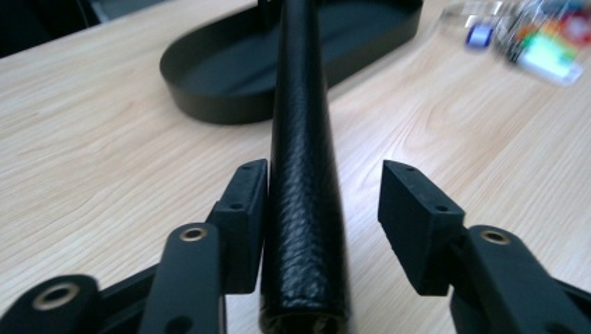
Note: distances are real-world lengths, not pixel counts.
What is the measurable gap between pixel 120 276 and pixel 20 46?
1616mm

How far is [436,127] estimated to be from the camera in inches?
9.03

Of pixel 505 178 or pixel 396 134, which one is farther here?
pixel 396 134

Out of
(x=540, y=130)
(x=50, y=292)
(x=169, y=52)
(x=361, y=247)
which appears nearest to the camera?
(x=50, y=292)

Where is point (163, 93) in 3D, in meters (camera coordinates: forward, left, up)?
(0.294, 0.129, 0.072)

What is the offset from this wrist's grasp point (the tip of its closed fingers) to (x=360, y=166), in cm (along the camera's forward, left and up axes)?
(9.7, -3.5, 0.8)

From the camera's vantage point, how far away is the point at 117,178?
0.727 feet

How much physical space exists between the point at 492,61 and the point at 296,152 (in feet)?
0.91

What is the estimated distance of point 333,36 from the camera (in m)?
0.34

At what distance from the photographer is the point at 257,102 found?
235mm

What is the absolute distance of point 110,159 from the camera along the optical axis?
236mm

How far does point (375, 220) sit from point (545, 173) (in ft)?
0.38

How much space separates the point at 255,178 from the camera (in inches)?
3.49

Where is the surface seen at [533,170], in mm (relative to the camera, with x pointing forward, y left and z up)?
(195, -154, -2)

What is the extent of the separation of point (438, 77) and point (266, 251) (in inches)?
10.21

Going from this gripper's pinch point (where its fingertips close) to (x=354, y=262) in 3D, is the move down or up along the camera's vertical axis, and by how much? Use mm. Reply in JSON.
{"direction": "down", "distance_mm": 44}

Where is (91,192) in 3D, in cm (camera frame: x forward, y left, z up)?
(21.4, 14.6, -1.8)

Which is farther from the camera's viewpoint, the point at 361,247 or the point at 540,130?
the point at 540,130

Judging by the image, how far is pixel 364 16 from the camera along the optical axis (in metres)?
0.37

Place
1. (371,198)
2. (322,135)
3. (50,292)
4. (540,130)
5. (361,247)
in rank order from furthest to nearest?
(540,130) > (371,198) > (361,247) > (322,135) > (50,292)

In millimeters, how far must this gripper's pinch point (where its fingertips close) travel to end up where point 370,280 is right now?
73

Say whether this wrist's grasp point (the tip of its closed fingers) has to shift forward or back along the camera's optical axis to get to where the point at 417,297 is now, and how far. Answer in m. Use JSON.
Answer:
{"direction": "forward", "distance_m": 0.036}

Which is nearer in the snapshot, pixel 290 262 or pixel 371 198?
pixel 290 262

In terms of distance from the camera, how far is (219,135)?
0.801 ft

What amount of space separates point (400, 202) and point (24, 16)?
5.411ft

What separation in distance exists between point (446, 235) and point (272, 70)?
0.881 ft

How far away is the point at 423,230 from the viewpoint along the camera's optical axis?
7.5 cm
